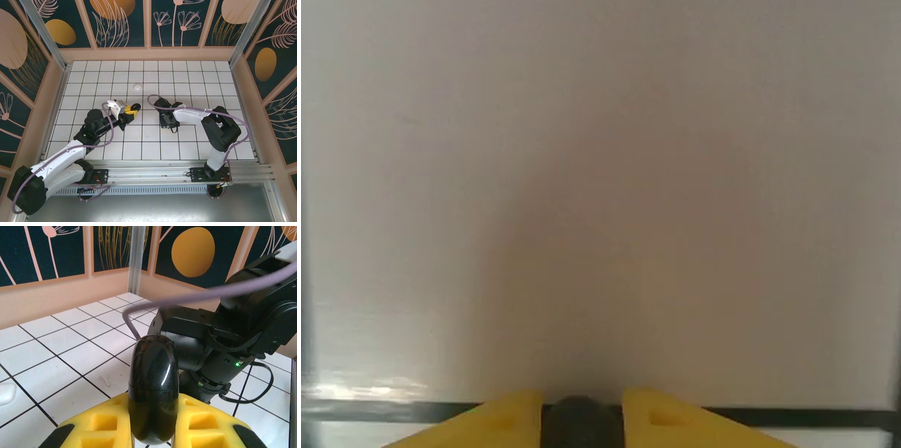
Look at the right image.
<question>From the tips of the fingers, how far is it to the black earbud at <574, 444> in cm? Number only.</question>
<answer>0.7</answer>
